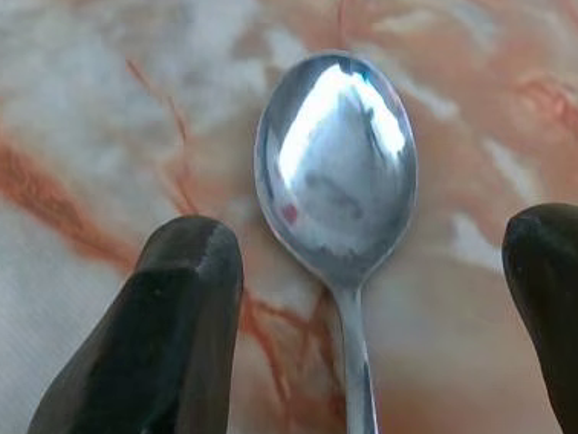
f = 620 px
> Which has the larger distance to the camera, the spot at (29,283) or the spot at (340,35)?
The spot at (340,35) is further away.
> The metal spoon is how far from the camera in centimeters?
It's 15.2 cm away.
> What's the camera depth reading for the spot at (260,427) in centimeters?
About 13.1 cm from the camera.
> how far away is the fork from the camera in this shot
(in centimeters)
I don't see a fork.
